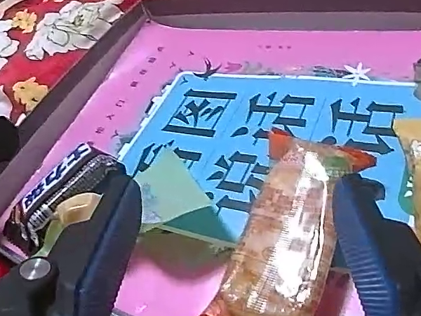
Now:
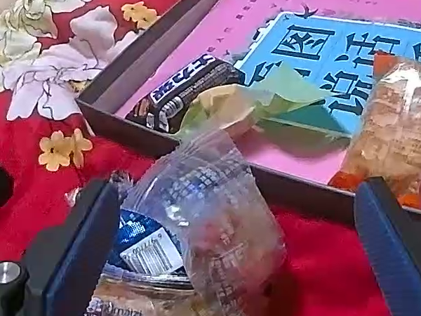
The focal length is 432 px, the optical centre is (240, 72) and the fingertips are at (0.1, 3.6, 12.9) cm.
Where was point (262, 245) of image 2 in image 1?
out of view
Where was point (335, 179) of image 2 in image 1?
out of view
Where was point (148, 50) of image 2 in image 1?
[30, 141]
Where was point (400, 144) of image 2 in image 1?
[279, 277]
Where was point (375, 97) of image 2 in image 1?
[257, 204]
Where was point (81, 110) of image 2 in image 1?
out of view
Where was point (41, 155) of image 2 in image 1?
out of view
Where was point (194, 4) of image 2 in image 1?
[84, 75]
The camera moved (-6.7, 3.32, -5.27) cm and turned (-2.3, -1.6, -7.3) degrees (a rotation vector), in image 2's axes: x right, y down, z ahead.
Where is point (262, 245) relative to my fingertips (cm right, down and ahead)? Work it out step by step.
In image 1: out of view, so can't triangulate
Estimated depth ~ 15.2 cm
Right of the camera ~ 0.8 cm
Down from the camera ~ 6.4 cm
From the fingertips = (right, down, depth) - fingertips = (0.8, 6.4, 15.2) - (0.1, 3.6, 12.9) = (0.7, 2.8, 2.3) cm
Is that point where the fingertips would close? no
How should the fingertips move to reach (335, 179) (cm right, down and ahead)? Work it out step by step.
In image 1: out of view, so can't triangulate
Estimated depth ~ 19.3 cm
Right of the camera ~ 4.4 cm
Down from the camera ~ 5.0 cm
From the fingertips = (right, down, depth) - fingertips = (4.4, 5.0, 19.3) - (0.1, 3.6, 12.9) = (4.3, 1.4, 6.4) cm
Is that point where the fingertips would close? no
